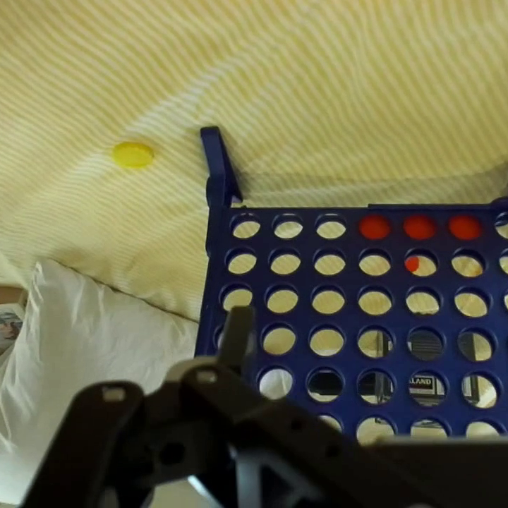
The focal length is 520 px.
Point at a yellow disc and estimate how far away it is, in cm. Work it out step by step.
Location: (132, 155)
Edges: (110, 155), (155, 155)
Span in the image = 155 - 110 = 45 px
Actual span: about 3.7 cm
Distance = focal length * actual span / span in the image = 520 * 3.7 / 45 = 42.8 cm
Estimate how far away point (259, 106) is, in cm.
38.4
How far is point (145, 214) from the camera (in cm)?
50.2
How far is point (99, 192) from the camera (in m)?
0.48
